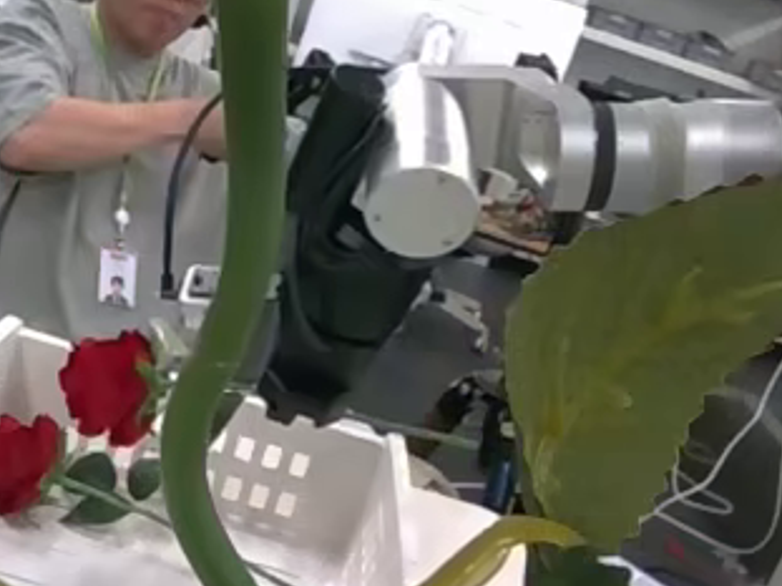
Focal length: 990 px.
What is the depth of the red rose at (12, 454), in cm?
77.1
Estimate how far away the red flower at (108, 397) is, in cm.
73.5
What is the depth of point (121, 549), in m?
0.775
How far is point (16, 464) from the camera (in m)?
0.749
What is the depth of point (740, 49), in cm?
543.6
